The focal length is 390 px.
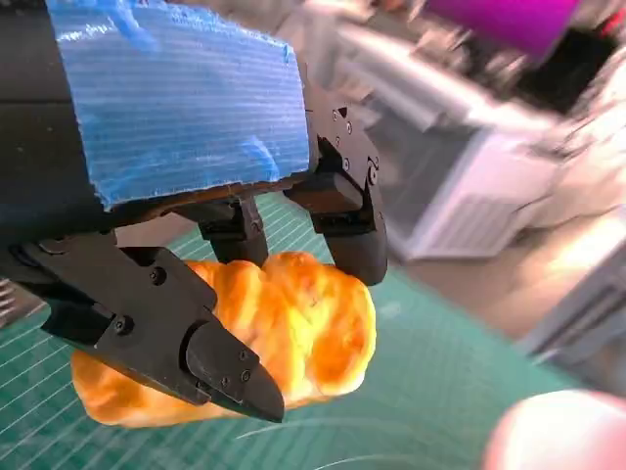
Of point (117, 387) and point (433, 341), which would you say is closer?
point (117, 387)

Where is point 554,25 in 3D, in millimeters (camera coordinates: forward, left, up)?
(1078, -688, 600)

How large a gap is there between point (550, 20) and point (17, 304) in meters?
1.374

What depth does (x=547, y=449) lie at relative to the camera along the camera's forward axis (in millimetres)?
175

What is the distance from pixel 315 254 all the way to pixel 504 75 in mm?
1324

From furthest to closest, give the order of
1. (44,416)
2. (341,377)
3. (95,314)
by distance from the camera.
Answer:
(44,416) > (341,377) > (95,314)

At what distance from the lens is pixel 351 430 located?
0.743ft

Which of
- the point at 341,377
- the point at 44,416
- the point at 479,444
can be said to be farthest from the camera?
the point at 479,444

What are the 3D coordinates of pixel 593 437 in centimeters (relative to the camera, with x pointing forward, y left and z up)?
(18.6, -13.7, -9.8)

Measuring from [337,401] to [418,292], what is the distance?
157 millimetres

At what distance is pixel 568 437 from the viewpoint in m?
0.182

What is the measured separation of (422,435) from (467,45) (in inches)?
56.14

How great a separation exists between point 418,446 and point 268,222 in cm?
21.9

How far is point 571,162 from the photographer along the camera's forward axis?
1454 mm

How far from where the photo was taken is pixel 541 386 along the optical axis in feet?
1.051

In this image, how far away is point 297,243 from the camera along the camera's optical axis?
0.354m

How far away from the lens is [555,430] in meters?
0.176

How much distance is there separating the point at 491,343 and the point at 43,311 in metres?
0.342

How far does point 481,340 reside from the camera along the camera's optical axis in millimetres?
340

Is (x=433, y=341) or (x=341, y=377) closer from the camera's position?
(x=341, y=377)

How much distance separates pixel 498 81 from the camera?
1347 mm

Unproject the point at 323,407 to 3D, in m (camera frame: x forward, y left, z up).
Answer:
(0.232, -0.007, -0.103)
